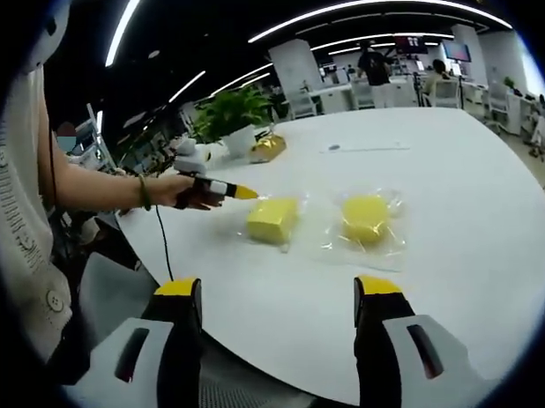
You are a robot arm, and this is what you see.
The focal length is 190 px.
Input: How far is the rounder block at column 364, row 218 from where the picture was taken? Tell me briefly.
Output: Close to 24.2 cm.
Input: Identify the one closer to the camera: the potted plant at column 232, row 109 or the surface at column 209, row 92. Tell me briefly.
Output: The potted plant at column 232, row 109, it seems.
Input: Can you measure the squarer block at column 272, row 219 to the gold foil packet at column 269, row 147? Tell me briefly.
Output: Roughly 42.1 cm in a straight line.
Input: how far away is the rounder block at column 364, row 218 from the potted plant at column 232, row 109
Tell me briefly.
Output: ~70.8 cm
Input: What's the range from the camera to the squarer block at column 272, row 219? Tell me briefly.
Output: Around 31.5 cm.
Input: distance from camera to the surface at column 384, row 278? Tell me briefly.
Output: The depth is 19.5 cm.
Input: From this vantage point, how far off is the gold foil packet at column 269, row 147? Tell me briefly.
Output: 66.4 cm.
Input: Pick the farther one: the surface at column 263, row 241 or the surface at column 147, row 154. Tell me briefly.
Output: Farther: the surface at column 147, row 154
